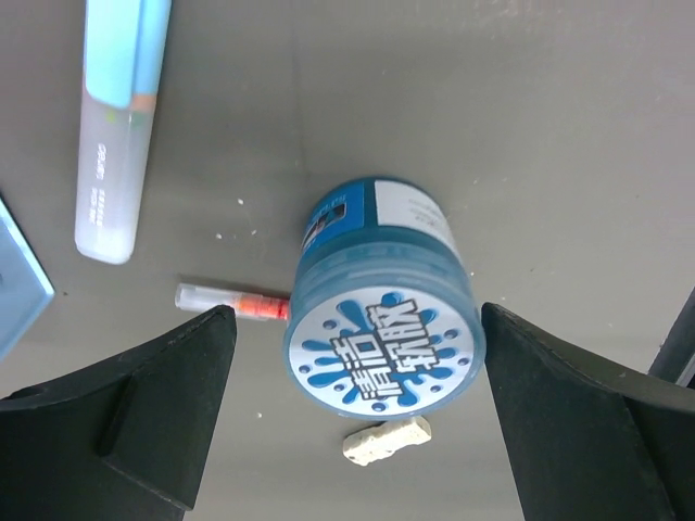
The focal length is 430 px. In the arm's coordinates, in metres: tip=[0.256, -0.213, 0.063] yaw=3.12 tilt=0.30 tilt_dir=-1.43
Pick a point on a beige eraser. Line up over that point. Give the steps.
Beige eraser: pixel (373, 444)
Where the gripper would land: (355, 315)
Error right in the image ≈ 0.007 m
Error up in the image ≈ -0.139 m
Image right, in the arm's axes = (cos(yaw), sin(yaw)) = (cos(3.12), sin(3.12)) = (-1.000, 0.022)
Image up, in the arm's axes = (-sin(yaw), cos(yaw)) = (-0.022, -1.000)
Move = error right × image right + error up × image up = 0.007 × (-1.000, 0.022) + (-0.139) × (-0.022, -1.000) = (-0.004, 0.139) m
New position = tip + move = (0.256, -0.213) + (-0.004, 0.139) = (0.252, -0.074) m
Distance to move = √((-0.004)² + 0.139²) = 0.139 m
Lined up before moving (within 0.02 m)? 0.139 ≥ 0.02, so no
